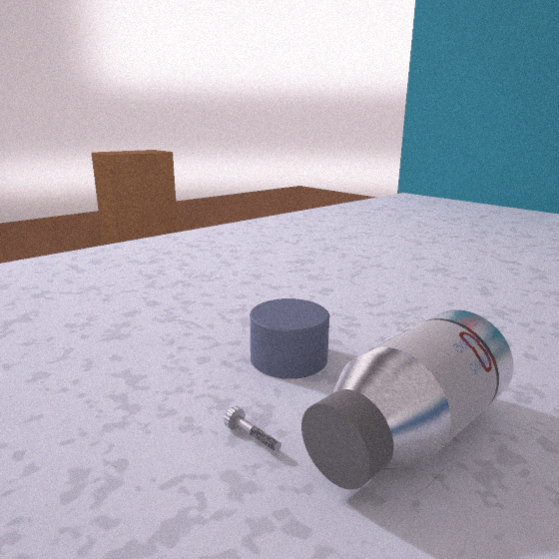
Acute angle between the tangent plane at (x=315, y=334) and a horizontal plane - 90°
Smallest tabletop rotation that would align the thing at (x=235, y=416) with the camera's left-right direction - 45°
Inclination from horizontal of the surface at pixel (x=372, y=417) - 36°
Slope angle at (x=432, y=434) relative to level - 84°
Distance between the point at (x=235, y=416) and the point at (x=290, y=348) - 4.8 cm
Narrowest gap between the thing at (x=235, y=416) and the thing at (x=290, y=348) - 3.8 cm
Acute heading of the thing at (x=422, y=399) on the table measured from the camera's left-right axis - 43°
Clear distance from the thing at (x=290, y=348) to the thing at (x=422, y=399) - 3.7 cm
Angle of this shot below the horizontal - 19°
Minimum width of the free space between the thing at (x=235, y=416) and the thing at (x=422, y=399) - 1.6 cm
